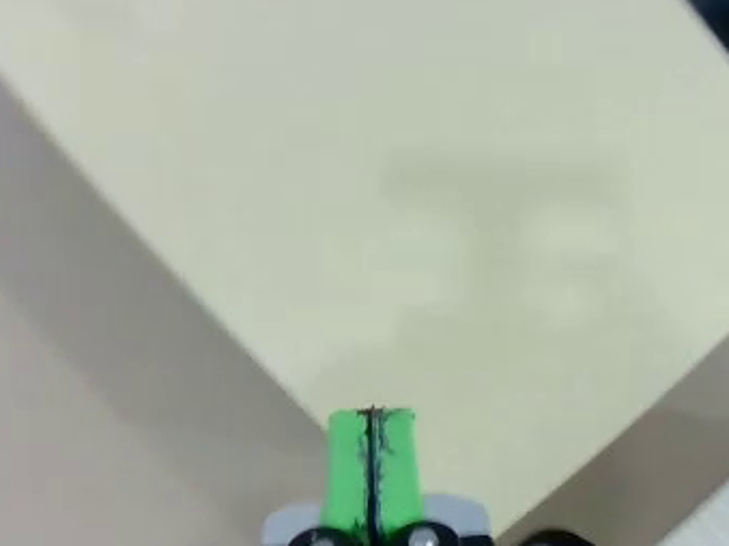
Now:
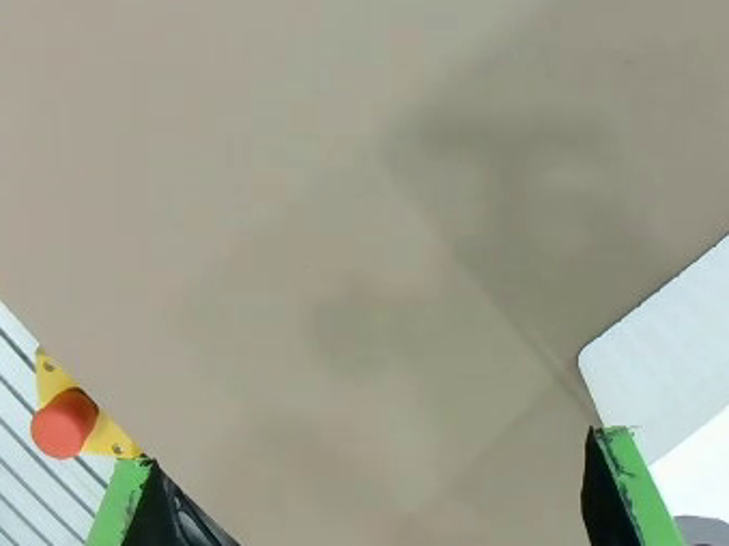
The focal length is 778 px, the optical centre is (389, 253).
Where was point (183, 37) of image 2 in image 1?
[64, 525]
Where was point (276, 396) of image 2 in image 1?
out of view
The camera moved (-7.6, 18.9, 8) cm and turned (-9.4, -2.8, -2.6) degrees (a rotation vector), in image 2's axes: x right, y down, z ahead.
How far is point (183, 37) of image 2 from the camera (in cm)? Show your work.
In image 1: (64, 525)
Lens distortion: too large to triangulate
Estimated depth ≈ 36.4 cm
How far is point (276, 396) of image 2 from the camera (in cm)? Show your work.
In image 1: out of view, so can't triangulate
Estimated depth ≈ 41.2 cm
